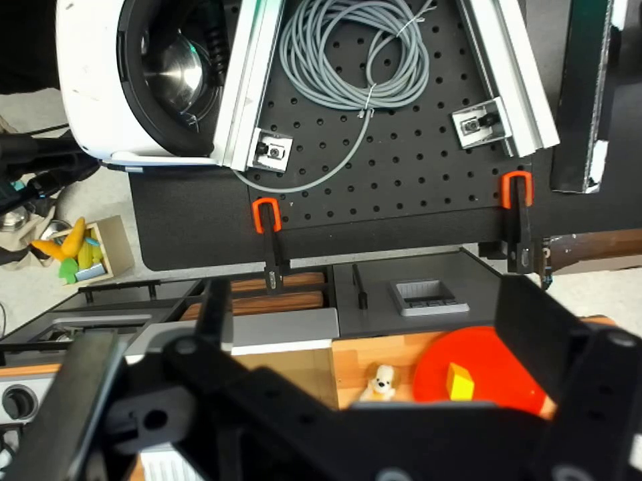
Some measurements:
What's the distance from my viewpoint to the spot at pixel [77, 312]?
=> approximately 115.4 cm
In the actual world, the spot at pixel [77, 312] is how far from the spot at pixel [536, 222]?
=> approximately 102.5 cm
What is the Euclidean distance between the spot at pixel [565, 80] and the spot at pixel [73, 77]?
=> approximately 53.4 cm
Does the spot at pixel [429, 397] or the spot at pixel [435, 115] sit farther from the camera?
=> the spot at pixel [429, 397]
From this vantage point, how far off is the spot at pixel [203, 366]?
=> approximately 10.4 cm
The spot at pixel [565, 80]: more than 30 cm from the lens or not? Return a boolean.
=> true
Could you estimate how far the spot at pixel [536, 222] is from the camera?
=> approximately 62.4 cm
